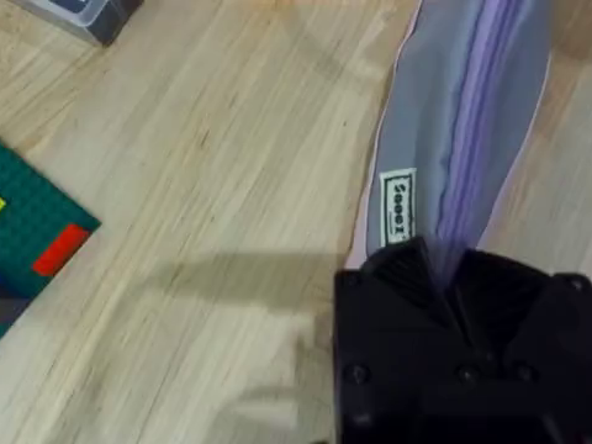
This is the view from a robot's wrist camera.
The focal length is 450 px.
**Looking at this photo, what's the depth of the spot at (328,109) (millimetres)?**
It's roughly 285 millimetres from the lens.

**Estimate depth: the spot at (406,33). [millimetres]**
Somewhere near 292 millimetres.

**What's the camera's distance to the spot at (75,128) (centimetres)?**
I'd say 28.8 centimetres.

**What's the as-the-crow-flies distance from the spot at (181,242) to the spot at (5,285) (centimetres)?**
It's about 9.6 centimetres.

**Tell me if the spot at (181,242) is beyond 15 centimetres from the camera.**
yes

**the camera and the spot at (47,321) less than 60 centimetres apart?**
yes

